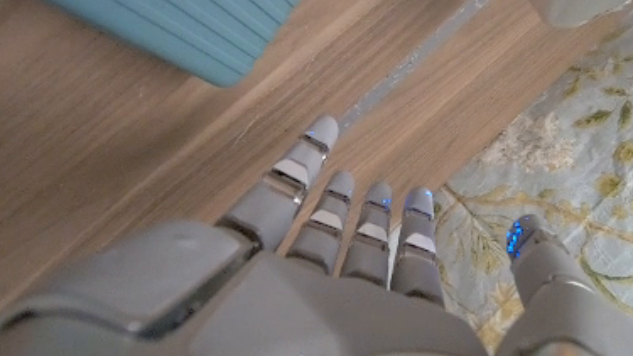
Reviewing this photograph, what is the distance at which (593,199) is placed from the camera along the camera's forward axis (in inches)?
16.71

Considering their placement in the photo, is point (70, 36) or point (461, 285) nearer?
point (70, 36)

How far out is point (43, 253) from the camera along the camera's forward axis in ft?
0.896

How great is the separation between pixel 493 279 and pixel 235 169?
35.8 centimetres

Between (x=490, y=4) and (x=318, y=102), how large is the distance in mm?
193

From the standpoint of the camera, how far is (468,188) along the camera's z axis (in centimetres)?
52.2

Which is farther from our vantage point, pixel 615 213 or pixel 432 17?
pixel 615 213

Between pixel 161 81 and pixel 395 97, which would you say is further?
pixel 395 97

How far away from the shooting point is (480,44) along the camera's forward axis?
37.0 cm

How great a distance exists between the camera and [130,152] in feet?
0.845

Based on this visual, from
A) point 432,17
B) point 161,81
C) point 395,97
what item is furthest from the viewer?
point 395,97

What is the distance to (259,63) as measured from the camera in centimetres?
26.0

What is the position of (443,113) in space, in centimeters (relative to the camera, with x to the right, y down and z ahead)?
(14.9, -6.9, 41.7)

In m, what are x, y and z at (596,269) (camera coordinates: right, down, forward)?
(0.344, 0.103, 0.398)

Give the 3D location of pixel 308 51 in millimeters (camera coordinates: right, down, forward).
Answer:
(-3, -82, 272)

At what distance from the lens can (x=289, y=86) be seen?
0.284 m

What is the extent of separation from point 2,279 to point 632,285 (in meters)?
0.569

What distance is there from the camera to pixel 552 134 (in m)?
0.486

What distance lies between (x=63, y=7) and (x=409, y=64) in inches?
9.96

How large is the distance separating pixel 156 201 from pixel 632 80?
594mm

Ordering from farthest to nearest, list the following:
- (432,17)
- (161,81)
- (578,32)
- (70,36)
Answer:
(578,32)
(432,17)
(161,81)
(70,36)

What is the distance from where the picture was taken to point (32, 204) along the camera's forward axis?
24.9 cm

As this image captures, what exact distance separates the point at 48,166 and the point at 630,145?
23.01 inches
